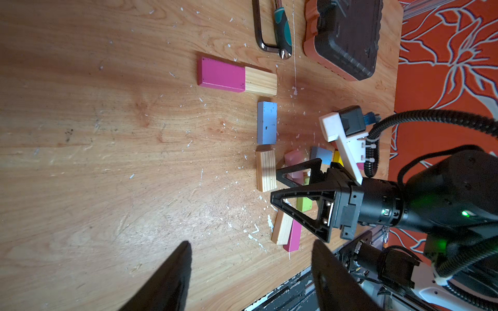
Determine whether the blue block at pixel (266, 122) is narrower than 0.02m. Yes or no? No
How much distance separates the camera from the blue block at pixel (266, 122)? 0.262m
